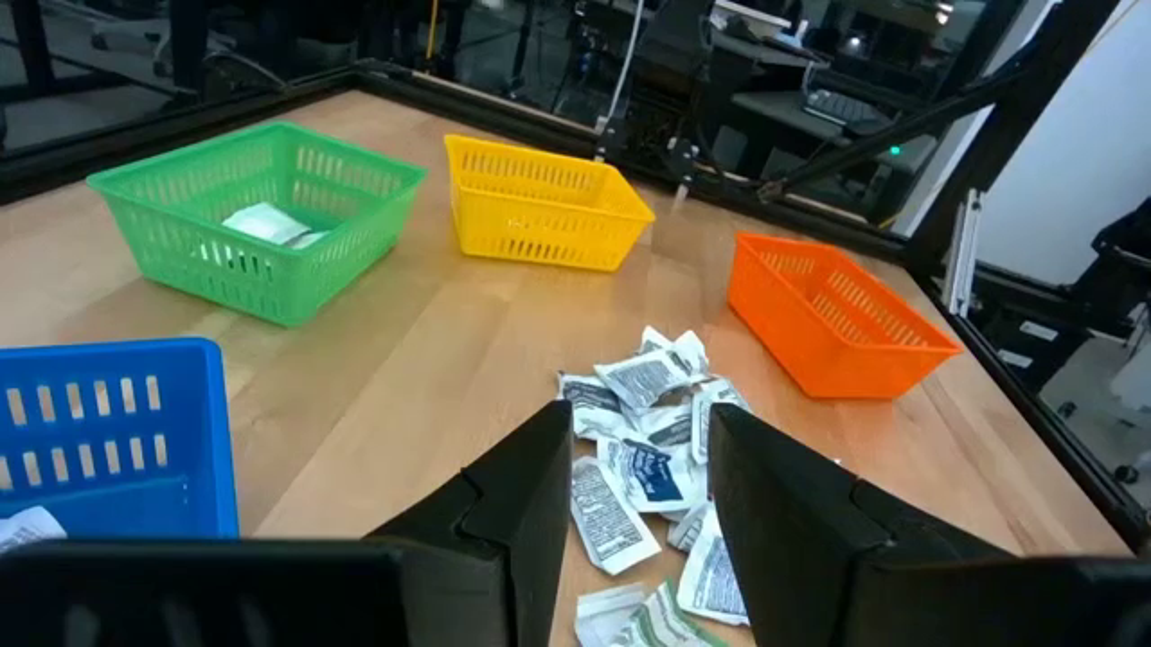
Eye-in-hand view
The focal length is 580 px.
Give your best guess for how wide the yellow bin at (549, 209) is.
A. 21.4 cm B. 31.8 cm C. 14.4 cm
C. 14.4 cm
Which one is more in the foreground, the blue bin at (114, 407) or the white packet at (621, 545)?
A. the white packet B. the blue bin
B. the blue bin
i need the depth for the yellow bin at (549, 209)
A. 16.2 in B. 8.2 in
A. 16.2 in
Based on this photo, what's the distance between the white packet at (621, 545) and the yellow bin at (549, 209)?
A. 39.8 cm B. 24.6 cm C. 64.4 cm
B. 24.6 cm
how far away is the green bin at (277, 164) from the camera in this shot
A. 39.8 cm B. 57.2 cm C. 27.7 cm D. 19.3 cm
A. 39.8 cm
